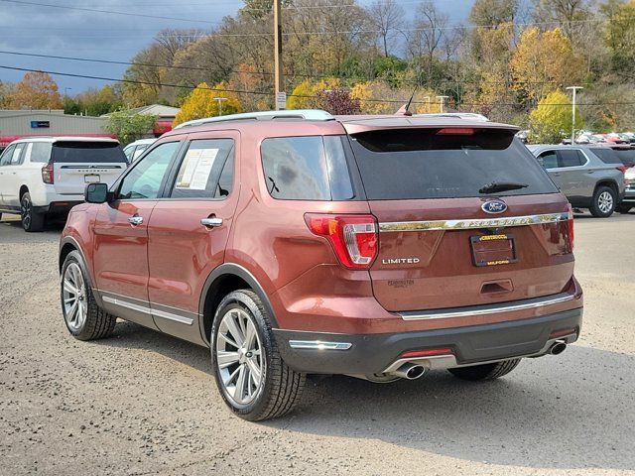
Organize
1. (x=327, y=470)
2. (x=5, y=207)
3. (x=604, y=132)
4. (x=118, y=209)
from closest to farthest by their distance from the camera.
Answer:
(x=327, y=470)
(x=118, y=209)
(x=5, y=207)
(x=604, y=132)

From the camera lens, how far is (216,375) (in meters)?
4.98

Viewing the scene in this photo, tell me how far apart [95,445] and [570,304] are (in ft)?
9.49

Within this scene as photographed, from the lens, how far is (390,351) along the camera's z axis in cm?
408

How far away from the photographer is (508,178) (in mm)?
4629

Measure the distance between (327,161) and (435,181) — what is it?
0.62m

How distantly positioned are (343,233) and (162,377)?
2.34 metres

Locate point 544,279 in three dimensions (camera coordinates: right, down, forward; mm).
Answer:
(1337, 243, 4562)

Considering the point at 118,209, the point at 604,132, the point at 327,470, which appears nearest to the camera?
the point at 327,470

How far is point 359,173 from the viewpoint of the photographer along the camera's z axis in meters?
4.25

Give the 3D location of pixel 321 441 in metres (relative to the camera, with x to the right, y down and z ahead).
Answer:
(0.03, 1.16, 4.42)

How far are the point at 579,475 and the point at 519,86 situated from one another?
7604 cm

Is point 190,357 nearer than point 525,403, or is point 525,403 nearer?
point 525,403

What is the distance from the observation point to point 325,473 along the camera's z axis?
397cm

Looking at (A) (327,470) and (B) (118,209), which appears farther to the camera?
(B) (118,209)

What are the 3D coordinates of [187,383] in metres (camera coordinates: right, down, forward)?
(-0.94, 1.05, 5.57)

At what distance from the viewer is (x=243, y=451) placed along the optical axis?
4.27m

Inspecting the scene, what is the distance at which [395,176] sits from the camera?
170 inches

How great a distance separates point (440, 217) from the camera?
4.21 metres

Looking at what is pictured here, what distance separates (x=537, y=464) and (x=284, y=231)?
1.85 m

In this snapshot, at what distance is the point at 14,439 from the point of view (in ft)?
14.6

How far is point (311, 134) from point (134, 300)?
221 centimetres
